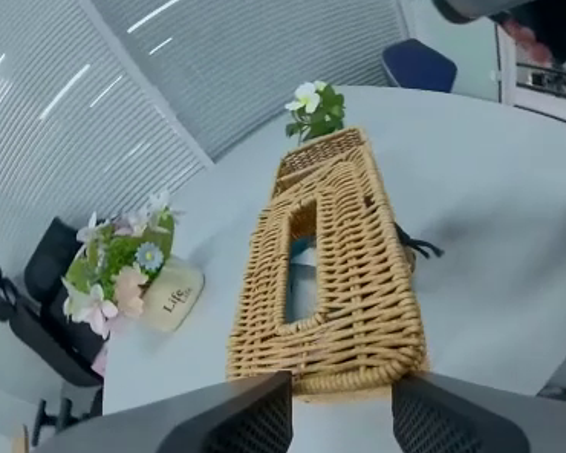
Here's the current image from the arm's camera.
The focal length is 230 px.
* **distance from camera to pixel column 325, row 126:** 35.9cm
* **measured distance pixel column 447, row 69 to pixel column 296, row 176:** 103.2cm
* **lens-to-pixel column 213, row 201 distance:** 64.3cm
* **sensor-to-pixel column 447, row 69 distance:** 76.3cm
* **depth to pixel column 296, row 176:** 29.7cm
